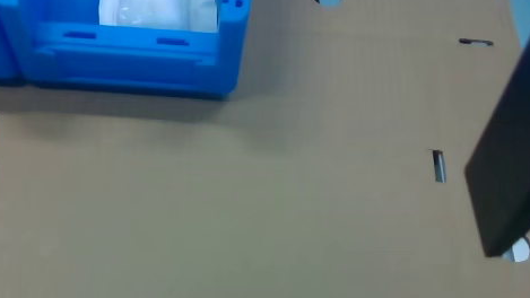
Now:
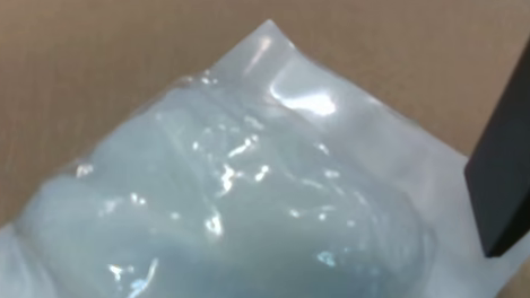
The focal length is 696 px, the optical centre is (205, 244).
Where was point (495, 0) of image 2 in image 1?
out of view
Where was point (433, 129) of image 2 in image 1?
out of view
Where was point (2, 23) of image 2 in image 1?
out of view
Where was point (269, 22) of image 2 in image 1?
out of view
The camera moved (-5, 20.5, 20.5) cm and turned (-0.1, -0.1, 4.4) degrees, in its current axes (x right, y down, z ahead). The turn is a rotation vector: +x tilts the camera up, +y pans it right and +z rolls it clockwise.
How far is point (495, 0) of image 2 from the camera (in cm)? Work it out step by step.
Same point in image 1: out of view, so can't triangulate
Depth by eye ≈ 16.6 cm
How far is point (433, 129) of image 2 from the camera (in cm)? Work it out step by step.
Same point in image 1: out of view, so can't triangulate
Depth by eye ≈ 14.7 cm
